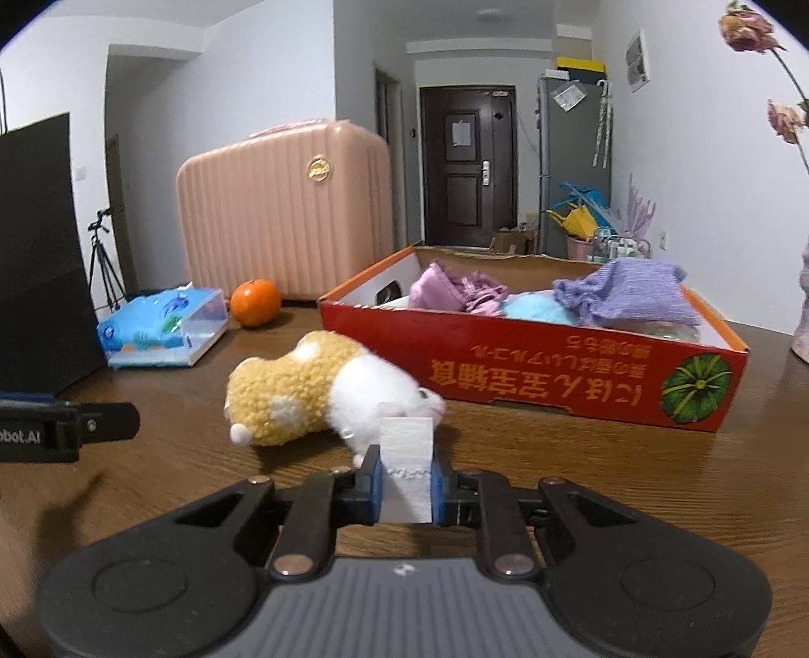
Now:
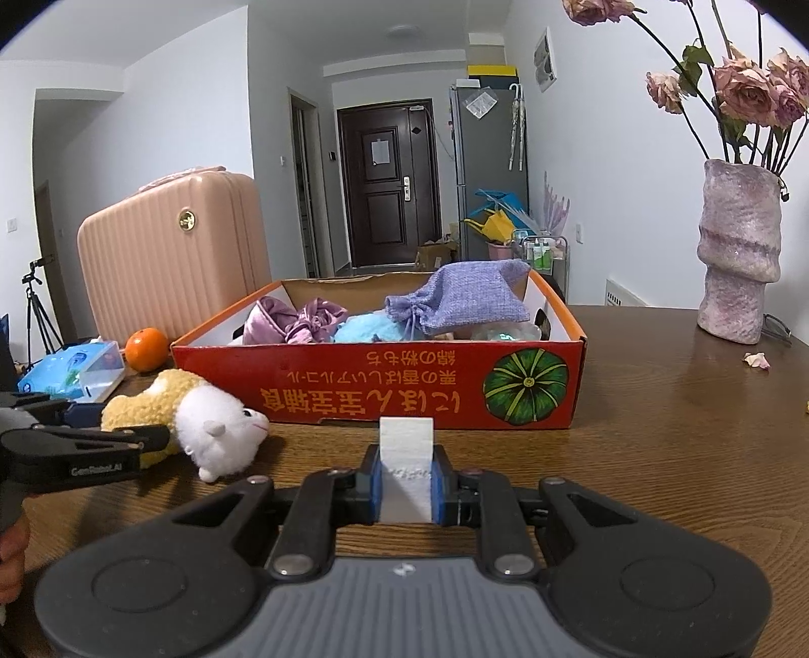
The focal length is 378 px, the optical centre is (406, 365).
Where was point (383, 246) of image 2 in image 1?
[458, 227]
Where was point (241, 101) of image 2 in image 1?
[327, 69]
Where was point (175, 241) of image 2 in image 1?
[302, 190]
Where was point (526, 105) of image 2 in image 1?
[614, 102]
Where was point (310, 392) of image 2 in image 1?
[493, 369]
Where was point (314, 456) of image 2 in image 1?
[495, 437]
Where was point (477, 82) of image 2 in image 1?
[565, 74]
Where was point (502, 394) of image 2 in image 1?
[677, 392]
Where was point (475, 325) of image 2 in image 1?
[646, 322]
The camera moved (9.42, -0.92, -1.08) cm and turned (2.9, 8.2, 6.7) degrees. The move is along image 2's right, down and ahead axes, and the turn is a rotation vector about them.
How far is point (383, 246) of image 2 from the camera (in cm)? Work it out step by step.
Match in image 1: (458, 227)
Lens distortion: small
With the camera's turn undone = (458, 227) rotated by (-2.9, -8.2, -6.7) degrees = (388, 247)
Parallax in x = 388 - 383 = 5 px, too small to triangulate
Depth ≈ 465.7 cm
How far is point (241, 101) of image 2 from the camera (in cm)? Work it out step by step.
Match in image 1: (327, 69)
Lens distortion: too large to triangulate
Depth ≈ 203.9 cm
